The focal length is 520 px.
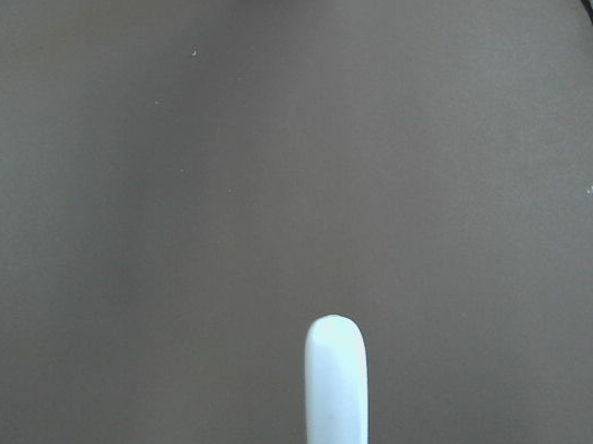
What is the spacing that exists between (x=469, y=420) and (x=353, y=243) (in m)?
0.105

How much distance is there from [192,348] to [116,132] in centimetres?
16.1

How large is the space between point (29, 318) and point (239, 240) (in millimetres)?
138

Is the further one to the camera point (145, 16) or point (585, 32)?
point (145, 16)

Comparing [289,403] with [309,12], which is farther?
[309,12]

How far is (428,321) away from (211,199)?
0.478ft

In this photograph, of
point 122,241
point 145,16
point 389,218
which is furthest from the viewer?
point 145,16

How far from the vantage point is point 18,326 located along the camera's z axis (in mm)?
311

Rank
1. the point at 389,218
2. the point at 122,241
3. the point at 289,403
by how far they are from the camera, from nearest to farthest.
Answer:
the point at 289,403 → the point at 389,218 → the point at 122,241

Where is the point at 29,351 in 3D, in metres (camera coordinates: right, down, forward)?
(-0.158, 0.077, 0.303)

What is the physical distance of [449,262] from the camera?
0.273 metres

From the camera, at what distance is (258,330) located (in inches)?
11.02

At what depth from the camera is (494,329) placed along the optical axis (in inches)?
10.09

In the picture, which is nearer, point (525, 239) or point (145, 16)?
point (525, 239)

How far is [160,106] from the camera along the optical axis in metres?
0.352

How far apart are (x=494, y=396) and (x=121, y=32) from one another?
34.8 cm

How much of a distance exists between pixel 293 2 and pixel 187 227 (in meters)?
0.176

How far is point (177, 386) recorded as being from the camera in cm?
27.8

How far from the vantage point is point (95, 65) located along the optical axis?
378 millimetres

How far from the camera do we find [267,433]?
260mm

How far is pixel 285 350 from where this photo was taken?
273 mm

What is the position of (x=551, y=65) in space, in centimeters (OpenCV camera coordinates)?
(14.9, -9.2, 30.3)

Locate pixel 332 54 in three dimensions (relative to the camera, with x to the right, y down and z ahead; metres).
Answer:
(0.023, -0.110, 0.338)
